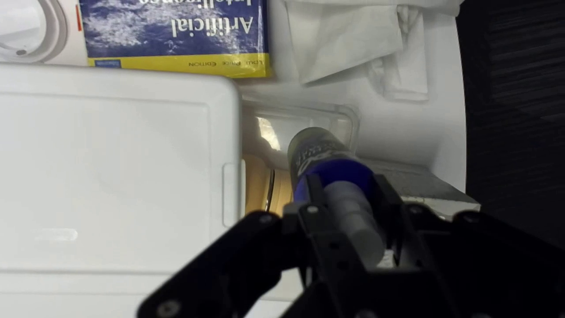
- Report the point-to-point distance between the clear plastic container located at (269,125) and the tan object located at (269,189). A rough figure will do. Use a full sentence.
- The straight-line distance between the clear plastic container located at (269,125) and the tan object located at (269,189) is 93 millimetres.
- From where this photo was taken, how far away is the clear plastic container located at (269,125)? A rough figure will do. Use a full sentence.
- From the viewpoint of this photo, the clear plastic container located at (269,125) is 390 millimetres away.
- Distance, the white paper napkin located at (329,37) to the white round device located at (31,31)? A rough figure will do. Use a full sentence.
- Going straight from the white paper napkin located at (329,37) to the white round device located at (31,31) covers 314 millimetres.
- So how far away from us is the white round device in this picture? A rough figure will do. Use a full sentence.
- Seen from the camera, the white round device lies at a depth of 343 millimetres.
